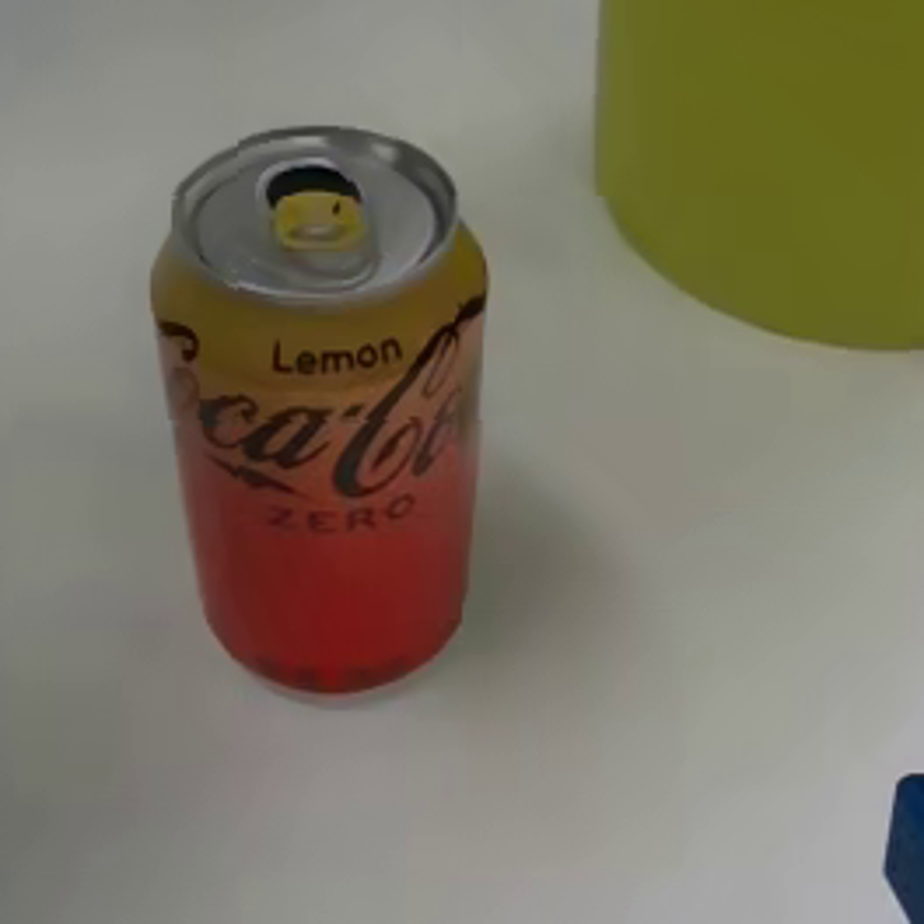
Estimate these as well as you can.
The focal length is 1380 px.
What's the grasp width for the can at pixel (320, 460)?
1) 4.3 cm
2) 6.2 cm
2
